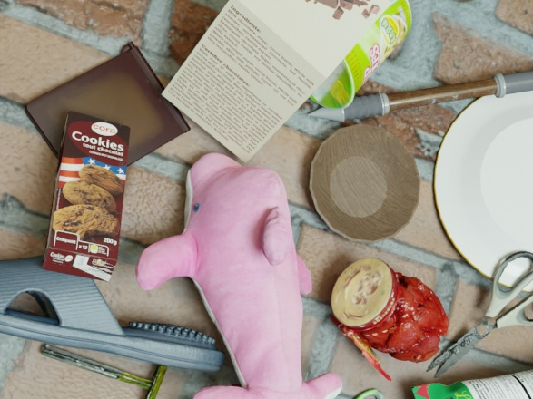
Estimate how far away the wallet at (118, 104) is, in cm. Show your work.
Edges: (52, 151), (163, 86)
Physical size ≈ 11.6 cm
Size in pixels = sqrt((163 - 52)^2 + (151 - 86)^2) = 129 px
Focal length ≈ 830 px
Depth = focal length * physical size / size in pixels = 830 * 11.6 / 129 = 74.6 cm
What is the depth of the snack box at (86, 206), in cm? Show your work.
Edges: (101, 120), (78, 275)
Physical size ≈ 12.9 cm
Size in pixels = sqrt((101 - 78)^2 + (275 - 120)^2) = 157 px
Depth = focal length * physical size / size in pixels = 830 * 12.9 / 157 = 68.2 cm
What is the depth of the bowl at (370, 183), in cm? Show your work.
Edges: (362, 123), (362, 242)
Physical size ≈ 11.8 cm
Size in pixels = 242 - 123 = 119 px
Depth = focal length * physical size / size in pixels = 830 * 11.8 / 119 = 82.3 cm
